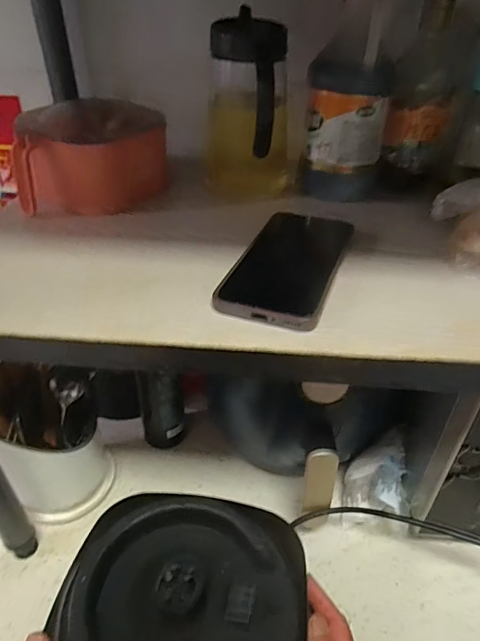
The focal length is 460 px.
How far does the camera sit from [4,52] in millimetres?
666

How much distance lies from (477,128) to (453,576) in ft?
1.647

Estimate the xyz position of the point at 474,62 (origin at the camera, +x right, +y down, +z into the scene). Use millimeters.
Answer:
(239, -262, 467)

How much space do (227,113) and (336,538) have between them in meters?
0.491

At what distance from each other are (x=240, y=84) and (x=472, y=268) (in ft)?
0.930

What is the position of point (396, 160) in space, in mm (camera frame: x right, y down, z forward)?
(171, -175, 502)

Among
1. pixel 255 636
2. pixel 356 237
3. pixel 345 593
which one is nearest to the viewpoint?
pixel 255 636

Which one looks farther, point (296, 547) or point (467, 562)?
point (467, 562)

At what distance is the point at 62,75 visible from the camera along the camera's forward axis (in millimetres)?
553

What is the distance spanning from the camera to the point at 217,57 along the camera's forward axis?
444mm

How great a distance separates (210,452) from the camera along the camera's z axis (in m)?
0.642

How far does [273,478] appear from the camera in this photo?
0.610 metres

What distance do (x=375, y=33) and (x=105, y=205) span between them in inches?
11.66

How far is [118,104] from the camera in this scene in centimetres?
47.7

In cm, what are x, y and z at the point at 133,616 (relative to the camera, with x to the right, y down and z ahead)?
(-6.9, 19.4, 29.6)

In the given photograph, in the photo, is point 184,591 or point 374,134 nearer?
point 184,591

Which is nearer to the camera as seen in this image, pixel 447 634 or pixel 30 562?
pixel 447 634

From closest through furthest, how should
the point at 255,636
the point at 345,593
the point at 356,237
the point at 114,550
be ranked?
the point at 255,636
the point at 114,550
the point at 356,237
the point at 345,593

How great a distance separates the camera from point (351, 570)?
1.665 ft

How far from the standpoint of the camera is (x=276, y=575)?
31.5cm

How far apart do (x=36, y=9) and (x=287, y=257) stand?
0.379m

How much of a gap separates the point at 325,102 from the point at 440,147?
0.146 meters

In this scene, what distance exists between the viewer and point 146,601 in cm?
30.1
